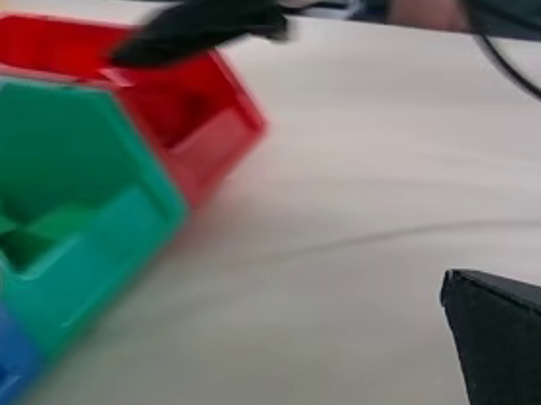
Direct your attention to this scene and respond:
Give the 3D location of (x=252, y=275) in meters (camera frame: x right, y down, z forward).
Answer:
(-0.009, 0.034, 0.348)

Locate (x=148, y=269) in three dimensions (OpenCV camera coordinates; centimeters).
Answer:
(-5.7, 3.1, 34.4)

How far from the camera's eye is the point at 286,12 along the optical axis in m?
0.359

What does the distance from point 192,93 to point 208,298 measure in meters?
0.159

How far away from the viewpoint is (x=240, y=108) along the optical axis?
0.431 meters

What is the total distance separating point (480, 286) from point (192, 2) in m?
0.292

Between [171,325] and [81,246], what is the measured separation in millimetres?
56

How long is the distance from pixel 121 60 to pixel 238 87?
0.078m

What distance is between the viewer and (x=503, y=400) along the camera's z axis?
0.296 feet

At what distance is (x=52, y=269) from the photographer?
255mm

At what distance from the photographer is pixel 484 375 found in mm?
96

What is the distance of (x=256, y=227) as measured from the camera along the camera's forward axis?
0.389m

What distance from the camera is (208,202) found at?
1.360 ft

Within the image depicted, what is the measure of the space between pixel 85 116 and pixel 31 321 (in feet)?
0.408

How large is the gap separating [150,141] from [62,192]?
0.053 m

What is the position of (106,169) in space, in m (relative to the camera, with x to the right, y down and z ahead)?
(-0.076, -0.015, 0.343)

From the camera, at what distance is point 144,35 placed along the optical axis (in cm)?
37.6

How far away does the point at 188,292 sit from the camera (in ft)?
1.085
